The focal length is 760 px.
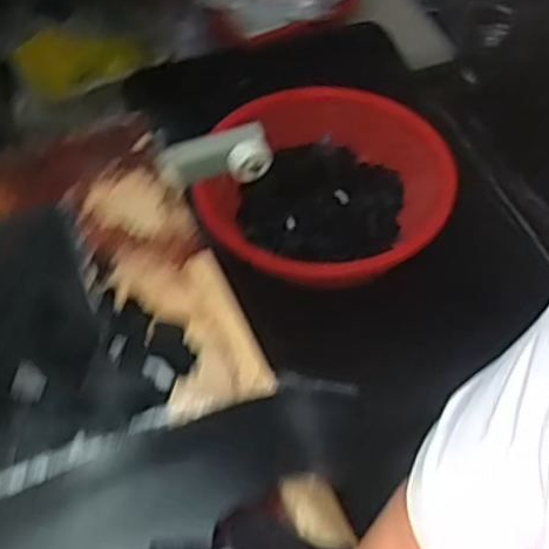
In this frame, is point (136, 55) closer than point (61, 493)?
No

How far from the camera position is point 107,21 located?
1.69 meters

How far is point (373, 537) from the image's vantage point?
0.40 meters

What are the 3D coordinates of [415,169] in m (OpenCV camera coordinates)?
(0.235, -0.175, 1.271)

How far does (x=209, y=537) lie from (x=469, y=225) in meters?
0.92

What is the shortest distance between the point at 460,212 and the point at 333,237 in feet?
0.75

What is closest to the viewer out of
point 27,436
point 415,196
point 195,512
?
point 195,512

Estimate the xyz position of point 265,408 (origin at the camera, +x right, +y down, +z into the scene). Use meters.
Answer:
(-0.007, 0.103, 0.590)

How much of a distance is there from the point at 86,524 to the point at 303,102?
0.88 meters

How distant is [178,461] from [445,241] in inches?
34.79

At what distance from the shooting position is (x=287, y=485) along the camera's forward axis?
0.56 meters

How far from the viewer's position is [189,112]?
1.59 m

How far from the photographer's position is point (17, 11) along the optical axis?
5.122ft

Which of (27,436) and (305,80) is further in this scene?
(305,80)

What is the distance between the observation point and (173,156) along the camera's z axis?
0.82 m

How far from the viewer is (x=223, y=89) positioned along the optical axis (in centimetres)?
161.6

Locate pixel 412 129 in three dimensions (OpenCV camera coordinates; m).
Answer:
(0.223, -0.235, 1.236)

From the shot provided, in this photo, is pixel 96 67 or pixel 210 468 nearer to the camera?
pixel 210 468

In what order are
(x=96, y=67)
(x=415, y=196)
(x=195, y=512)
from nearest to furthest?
(x=195, y=512) < (x=415, y=196) < (x=96, y=67)

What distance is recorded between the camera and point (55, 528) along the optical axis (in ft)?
1.74

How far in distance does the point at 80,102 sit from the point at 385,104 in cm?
88.2

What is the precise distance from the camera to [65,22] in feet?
5.44

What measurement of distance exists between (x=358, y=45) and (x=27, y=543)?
145.8cm
